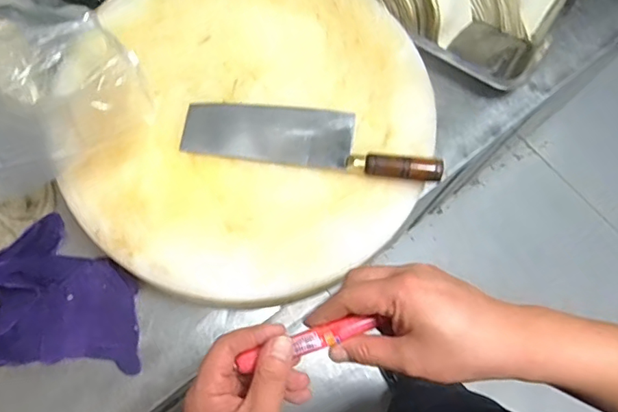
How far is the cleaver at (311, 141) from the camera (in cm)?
59.8
